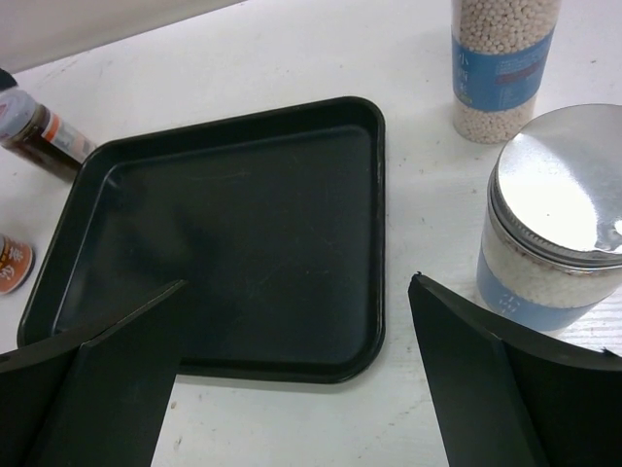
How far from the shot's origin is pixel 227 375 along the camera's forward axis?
0.897 feet

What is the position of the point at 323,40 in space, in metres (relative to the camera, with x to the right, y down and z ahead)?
(0.012, -0.216, 0.417)

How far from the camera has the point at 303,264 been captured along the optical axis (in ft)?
1.02

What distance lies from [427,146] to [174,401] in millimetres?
290

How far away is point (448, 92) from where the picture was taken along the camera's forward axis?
1.096 feet

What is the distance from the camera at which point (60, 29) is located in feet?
2.00

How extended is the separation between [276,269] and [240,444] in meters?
0.13

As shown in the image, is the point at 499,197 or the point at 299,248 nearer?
the point at 499,197

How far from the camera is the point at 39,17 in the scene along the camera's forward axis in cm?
59.0

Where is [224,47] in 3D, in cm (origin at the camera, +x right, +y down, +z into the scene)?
(-11.0, -23.6, 47.3)

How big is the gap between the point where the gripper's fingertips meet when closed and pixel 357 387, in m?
0.14

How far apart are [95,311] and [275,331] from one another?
0.19 meters

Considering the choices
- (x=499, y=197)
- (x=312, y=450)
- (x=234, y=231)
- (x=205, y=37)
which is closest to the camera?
(x=499, y=197)

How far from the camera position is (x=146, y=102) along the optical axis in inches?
18.78

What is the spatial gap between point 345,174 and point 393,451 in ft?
0.70

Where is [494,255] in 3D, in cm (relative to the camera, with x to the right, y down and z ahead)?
(7.6, 0.8, 15.9)

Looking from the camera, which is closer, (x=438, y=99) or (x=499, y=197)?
(x=499, y=197)

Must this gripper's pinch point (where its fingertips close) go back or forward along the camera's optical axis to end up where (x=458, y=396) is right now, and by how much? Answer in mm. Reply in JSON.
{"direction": "back", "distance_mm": 48}

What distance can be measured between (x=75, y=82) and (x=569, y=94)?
624 mm

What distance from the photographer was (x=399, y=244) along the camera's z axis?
0.956 ft

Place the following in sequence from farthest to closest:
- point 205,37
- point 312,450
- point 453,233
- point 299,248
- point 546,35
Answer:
point 205,37 > point 299,248 > point 453,233 > point 312,450 > point 546,35

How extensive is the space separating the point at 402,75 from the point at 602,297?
0.28 m

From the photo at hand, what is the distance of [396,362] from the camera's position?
258 mm

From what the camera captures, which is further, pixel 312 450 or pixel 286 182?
pixel 286 182

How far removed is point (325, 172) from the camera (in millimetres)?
342

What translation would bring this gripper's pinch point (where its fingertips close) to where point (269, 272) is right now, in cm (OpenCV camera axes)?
(-3.1, 1.0, 16.8)

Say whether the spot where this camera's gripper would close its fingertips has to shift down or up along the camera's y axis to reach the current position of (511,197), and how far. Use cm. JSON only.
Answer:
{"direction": "up", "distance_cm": 3.3}
